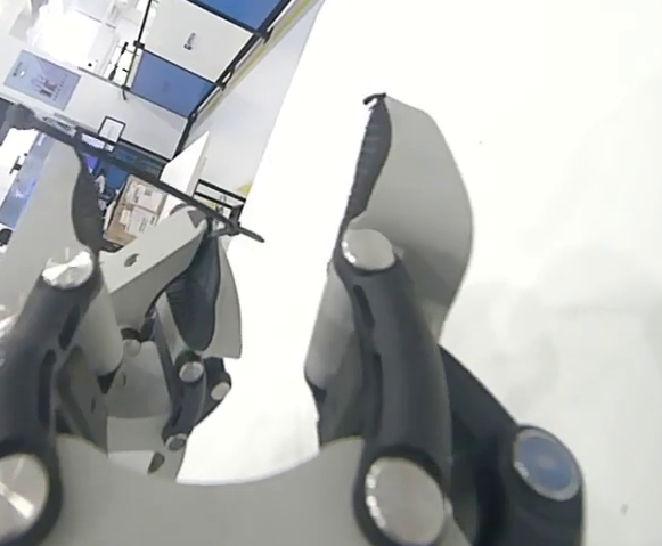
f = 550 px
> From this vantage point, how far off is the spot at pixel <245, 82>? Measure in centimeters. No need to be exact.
About 394 cm from the camera.
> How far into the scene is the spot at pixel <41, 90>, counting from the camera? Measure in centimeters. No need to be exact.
It's roughly 408 cm from the lens.
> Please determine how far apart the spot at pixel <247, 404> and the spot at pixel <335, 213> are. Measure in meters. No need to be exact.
Estimated: 0.16 m.
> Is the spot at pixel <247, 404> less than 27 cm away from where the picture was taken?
Nope
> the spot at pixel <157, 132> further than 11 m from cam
Nope
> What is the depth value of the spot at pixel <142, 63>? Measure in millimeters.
4450 mm or so.
